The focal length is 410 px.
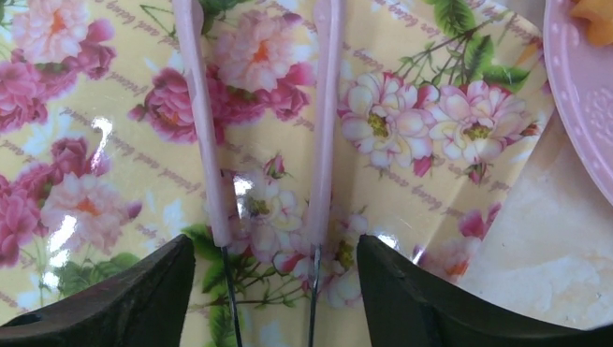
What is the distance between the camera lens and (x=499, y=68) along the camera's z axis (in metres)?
0.161

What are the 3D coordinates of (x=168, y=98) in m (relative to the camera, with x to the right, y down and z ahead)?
(-0.053, -0.029, 0.155)

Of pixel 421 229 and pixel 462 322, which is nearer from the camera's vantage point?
pixel 462 322

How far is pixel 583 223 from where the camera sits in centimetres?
16.1

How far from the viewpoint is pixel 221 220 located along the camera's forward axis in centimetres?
15.0

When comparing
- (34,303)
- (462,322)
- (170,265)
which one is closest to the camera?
(462,322)

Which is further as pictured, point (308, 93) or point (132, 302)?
point (308, 93)

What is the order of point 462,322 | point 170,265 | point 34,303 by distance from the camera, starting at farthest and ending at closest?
point 34,303, point 170,265, point 462,322

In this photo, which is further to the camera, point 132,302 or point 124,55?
point 124,55

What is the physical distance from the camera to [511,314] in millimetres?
78

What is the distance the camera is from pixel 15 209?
0.151m

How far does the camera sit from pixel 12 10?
15.6 centimetres

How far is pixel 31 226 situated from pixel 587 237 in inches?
8.51

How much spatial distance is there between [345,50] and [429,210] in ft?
0.229

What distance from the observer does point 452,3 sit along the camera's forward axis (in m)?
0.153

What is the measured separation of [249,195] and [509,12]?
11.5 cm

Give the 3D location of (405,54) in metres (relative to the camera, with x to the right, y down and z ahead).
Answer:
(0.038, -0.046, 0.161)

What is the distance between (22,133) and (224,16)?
91mm

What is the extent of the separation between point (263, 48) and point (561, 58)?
106 mm

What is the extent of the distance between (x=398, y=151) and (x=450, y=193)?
2.6 cm

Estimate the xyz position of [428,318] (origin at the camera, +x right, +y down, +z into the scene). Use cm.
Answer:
(2.4, 2.9, 8.1)

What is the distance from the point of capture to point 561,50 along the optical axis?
14.6cm

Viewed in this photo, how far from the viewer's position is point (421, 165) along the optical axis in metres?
0.157
